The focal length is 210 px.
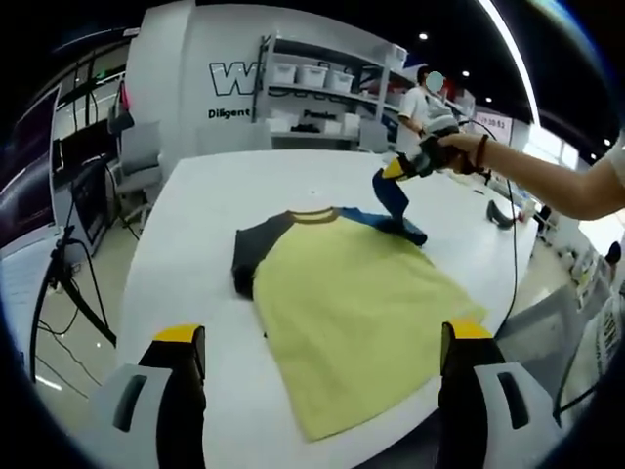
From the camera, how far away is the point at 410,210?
0.619m

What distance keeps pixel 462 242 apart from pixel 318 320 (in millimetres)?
491

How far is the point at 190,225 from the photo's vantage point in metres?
0.406

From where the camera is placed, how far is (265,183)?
642 mm

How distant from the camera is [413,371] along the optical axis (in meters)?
0.206

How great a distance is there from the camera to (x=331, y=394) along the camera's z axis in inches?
7.16

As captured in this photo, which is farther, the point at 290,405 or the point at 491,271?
the point at 491,271

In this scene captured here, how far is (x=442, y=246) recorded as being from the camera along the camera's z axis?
1.522 ft

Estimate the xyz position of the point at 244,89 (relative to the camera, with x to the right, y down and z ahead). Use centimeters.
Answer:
(-90.6, -180.6, 200.8)

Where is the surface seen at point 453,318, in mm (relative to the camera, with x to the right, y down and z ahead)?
(235, 144, 279)

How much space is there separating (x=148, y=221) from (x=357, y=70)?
345.0 cm

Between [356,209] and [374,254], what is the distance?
0.615ft

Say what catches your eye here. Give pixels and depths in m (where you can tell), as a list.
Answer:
- yellow T-shirt (352,303): 0.295 m
- white table (195,225): 0.409 m
- chair (137,161)
- person (415,107): 1.350 m

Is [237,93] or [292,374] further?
[237,93]

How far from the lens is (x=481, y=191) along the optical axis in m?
1.151

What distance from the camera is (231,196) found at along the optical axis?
53.9cm

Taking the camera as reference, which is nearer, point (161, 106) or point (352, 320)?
point (352, 320)

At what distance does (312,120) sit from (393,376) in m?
3.079
